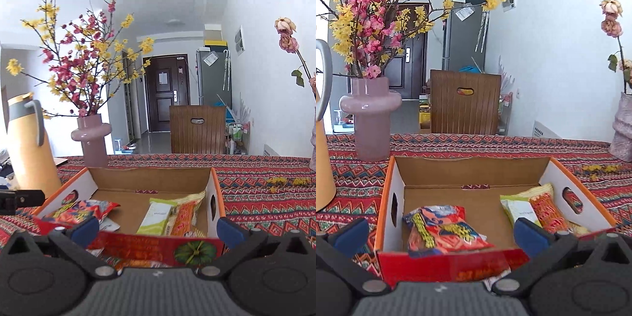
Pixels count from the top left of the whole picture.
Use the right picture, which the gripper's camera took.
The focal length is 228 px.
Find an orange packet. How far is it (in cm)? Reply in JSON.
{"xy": [549, 214], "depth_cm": 35.1}
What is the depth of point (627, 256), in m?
0.061
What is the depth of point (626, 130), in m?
0.601
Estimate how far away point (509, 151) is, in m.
0.649
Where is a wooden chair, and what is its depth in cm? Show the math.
Position in the image: (465, 101)
Edges: (429, 99), (498, 101)
Size in the image = √((498 − 429)² + (101 − 99)²) = 69 px
True size ≈ 39.2 cm
Depth = focal length × true size ÷ size in the image = 228 × 39.2 ÷ 69 = 129.5 cm
